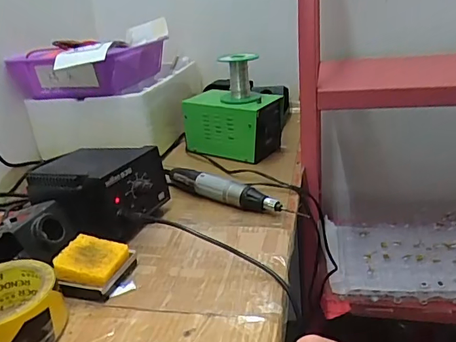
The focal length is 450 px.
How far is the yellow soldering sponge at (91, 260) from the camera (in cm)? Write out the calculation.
Endpoints: (57, 254), (121, 267)
Physical size: about 6.8 cm
Size in pixels = sqrt((121 - 57)^2 + (267 - 254)^2) = 65 px
Depth = focal length * physical size / size in pixels = 450 * 6.8 / 65 = 47.1 cm
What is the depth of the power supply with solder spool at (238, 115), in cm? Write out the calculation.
Endpoints: (239, 53), (239, 161)
Physical size: about 18.6 cm
Size in pixels = 161 - 53 = 108 px
Depth = focal length * physical size / size in pixels = 450 * 18.6 / 108 = 77.5 cm
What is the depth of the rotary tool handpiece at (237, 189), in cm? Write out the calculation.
Endpoints: (165, 172), (309, 217)
Physical size: about 21.0 cm
Size in pixels = sqrt((309 - 165)^2 + (217 - 172)^2) = 151 px
Depth = focal length * physical size / size in pixels = 450 * 21.0 / 151 = 62.6 cm
